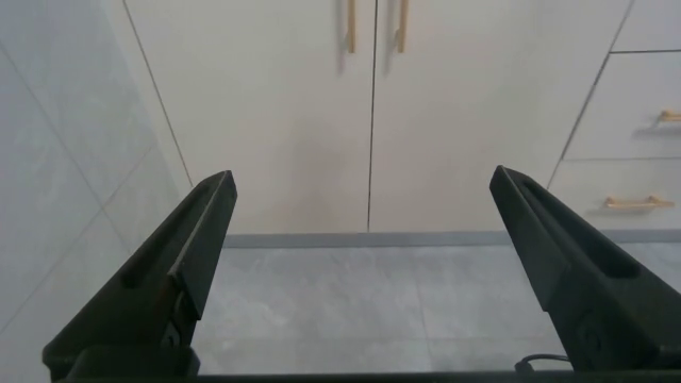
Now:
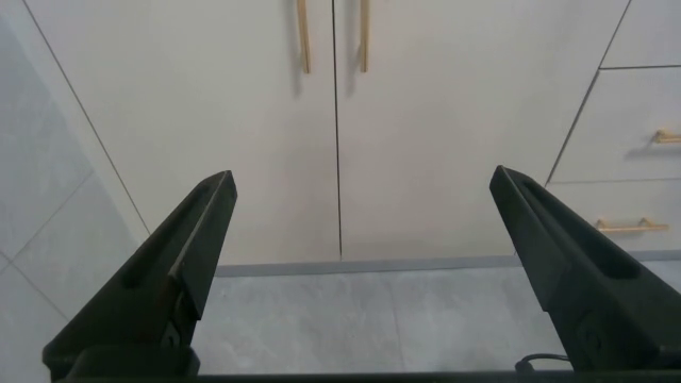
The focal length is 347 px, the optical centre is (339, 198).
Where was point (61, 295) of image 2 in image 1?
[130, 245]
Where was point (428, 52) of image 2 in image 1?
[457, 35]
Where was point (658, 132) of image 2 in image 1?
[663, 112]
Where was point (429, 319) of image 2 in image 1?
[448, 288]
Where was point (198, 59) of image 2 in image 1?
[257, 39]
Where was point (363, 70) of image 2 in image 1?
[400, 51]
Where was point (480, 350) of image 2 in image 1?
[496, 315]
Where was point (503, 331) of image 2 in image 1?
[518, 299]
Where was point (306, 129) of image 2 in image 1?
[346, 104]
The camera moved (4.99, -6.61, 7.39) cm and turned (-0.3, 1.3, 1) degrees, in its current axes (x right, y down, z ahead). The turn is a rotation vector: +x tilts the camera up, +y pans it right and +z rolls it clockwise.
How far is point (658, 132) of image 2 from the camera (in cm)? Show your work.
Same point in image 1: (663, 112)
Lens distortion: too large to triangulate
Estimated depth: about 60.5 cm
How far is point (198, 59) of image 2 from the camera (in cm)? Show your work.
Same point in image 1: (257, 39)
Lens distortion: small
Without the rotation = (257, 39) rotated by (0.3, -1.3, -1) degrees = (246, 37)
Disparity in x = 246 - 198 = 48 px
Pixels from centre = 246 - 339 = -93 px
Depth = (focal length * move right - pixels from centre * move ahead) / disparity = (347 * 4.99 - (-93) * 7.39) / 48 = (1731.53 - (-687.27)) / 48 = 2418.8 / 48 = 50.4 cm
